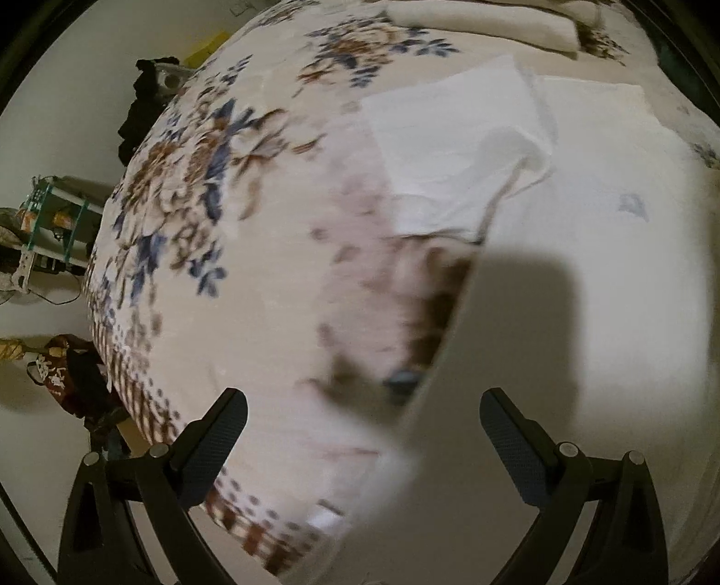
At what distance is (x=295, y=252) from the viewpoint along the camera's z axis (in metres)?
0.216

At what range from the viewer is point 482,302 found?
0.174 metres

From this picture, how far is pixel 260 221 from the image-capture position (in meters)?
0.233

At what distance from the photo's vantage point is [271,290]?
216mm

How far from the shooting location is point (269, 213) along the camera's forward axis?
23.2 centimetres

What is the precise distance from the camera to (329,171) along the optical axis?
8.91 inches

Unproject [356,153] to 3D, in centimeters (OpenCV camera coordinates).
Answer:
(-0.4, -12.2, 22.7)

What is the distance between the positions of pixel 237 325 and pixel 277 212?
0.102 meters

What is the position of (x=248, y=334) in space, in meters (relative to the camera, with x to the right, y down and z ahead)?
(-0.091, 0.033, 0.215)

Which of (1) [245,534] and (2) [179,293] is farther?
(2) [179,293]

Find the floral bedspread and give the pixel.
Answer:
(213, 189)

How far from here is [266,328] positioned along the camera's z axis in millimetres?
210

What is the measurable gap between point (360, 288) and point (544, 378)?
0.143 m

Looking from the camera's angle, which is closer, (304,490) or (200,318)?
(304,490)

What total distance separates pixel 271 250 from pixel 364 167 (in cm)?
10.4

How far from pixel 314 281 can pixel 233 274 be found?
0.083m

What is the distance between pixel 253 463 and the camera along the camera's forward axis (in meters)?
0.191

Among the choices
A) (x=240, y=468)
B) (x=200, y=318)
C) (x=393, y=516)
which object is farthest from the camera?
(x=200, y=318)
